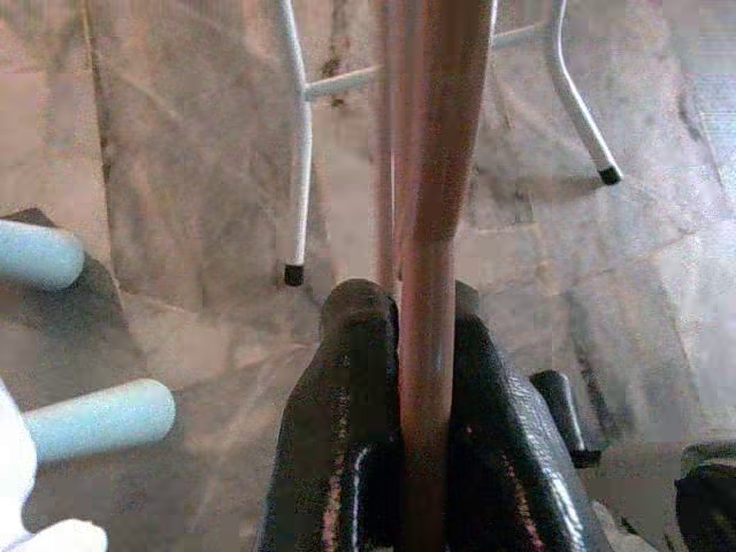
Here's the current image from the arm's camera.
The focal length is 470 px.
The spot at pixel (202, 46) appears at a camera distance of 28.0 inches.
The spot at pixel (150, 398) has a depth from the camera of 22.7 inches.
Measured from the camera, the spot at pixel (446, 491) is 2.4 inches away.
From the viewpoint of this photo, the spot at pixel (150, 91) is 27.4 inches away.
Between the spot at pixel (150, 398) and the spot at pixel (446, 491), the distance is 23.7 inches.
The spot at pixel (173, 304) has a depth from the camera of 25.7 inches.
